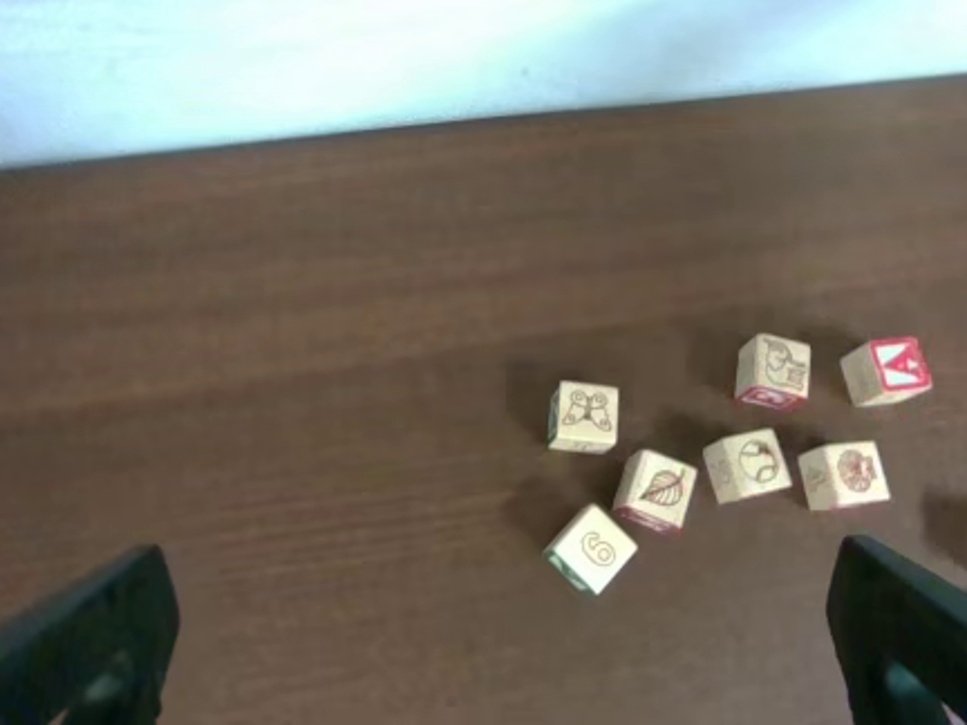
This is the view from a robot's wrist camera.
### Left or right of the gripper: the pale shell block located at (592, 547)?
Right.

### 40 centimeters forward along the gripper axis — would that still leave it short of the pale shell block located at (592, 547)? Answer yes or no.
No.

